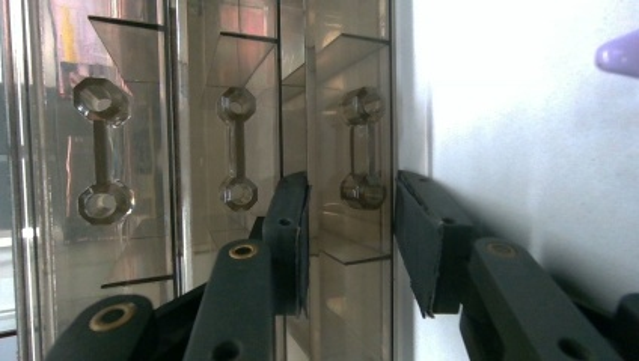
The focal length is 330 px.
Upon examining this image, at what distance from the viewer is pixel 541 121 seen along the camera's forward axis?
6.9 cm

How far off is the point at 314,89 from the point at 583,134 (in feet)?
0.209

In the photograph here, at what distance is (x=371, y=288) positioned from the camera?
3.82 inches

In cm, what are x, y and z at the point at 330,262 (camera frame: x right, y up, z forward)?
(0.3, -2.4, 9.5)

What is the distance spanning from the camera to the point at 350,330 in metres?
0.096

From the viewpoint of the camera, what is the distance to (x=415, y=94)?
0.104 meters

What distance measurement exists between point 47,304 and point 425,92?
0.366 feet

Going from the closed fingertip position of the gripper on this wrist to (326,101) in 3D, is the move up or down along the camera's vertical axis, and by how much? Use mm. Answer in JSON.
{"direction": "up", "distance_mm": 31}

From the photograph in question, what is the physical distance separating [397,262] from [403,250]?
10mm

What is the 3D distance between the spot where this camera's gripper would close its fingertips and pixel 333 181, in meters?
0.021

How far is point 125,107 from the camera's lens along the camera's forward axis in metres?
0.086

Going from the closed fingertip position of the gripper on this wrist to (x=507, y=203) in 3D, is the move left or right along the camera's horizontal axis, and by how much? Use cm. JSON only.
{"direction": "right", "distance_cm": 3.5}

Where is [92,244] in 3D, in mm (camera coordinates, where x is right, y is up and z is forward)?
(-60, -17, 85)

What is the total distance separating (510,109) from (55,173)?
11.0cm

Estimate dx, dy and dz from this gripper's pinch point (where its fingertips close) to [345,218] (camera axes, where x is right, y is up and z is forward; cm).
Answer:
(-0.2, -0.4, -1.8)

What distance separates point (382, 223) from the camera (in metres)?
0.096

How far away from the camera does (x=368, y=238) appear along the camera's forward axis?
0.314 ft

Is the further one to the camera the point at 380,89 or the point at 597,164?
the point at 380,89

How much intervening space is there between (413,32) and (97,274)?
11.5 centimetres

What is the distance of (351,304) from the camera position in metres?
0.096

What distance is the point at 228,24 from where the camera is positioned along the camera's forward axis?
0.317 ft

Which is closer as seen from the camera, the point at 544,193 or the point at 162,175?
the point at 544,193

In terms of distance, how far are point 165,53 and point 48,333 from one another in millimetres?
74

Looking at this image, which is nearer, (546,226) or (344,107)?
(546,226)

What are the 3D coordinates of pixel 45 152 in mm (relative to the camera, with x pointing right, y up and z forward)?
(-67, 7, 79)
